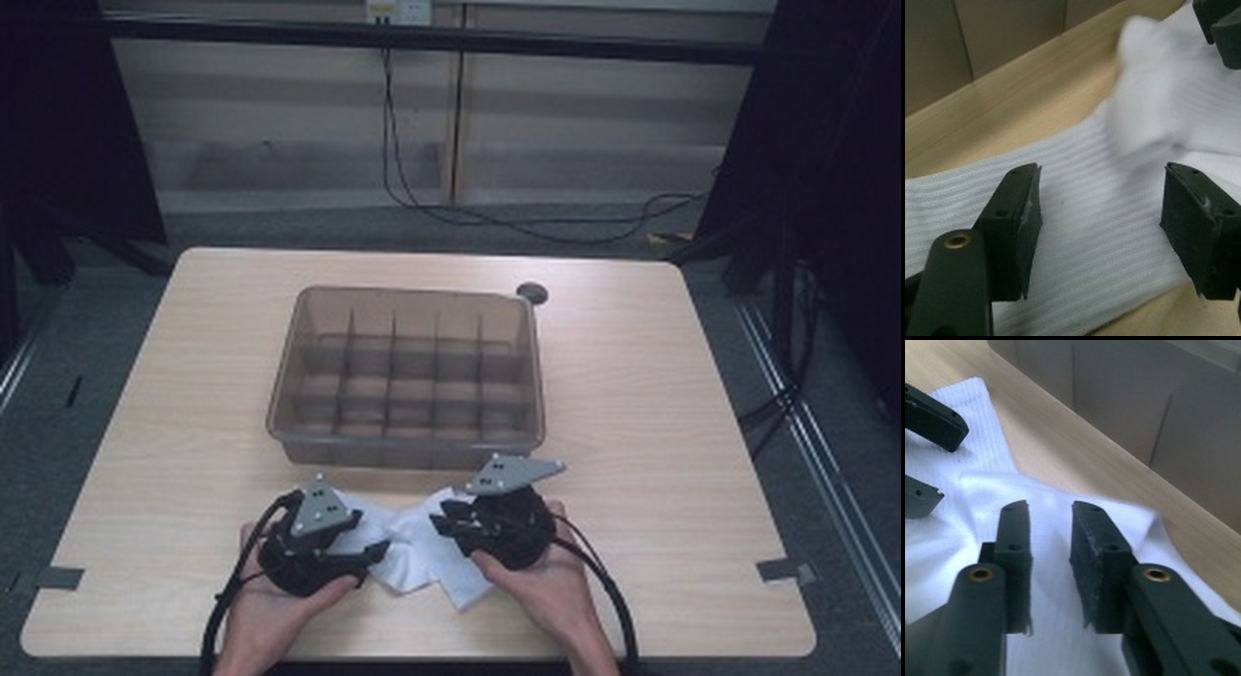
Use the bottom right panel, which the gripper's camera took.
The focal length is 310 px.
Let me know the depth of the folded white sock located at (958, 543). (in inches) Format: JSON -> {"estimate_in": 5.5}
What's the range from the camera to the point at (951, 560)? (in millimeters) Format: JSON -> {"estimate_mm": 130}
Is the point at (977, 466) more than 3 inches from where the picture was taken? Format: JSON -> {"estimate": true}
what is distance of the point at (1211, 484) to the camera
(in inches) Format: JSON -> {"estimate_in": 5.5}
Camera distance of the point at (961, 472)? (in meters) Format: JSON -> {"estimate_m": 0.165}
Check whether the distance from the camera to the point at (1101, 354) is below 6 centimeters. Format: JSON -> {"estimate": false}
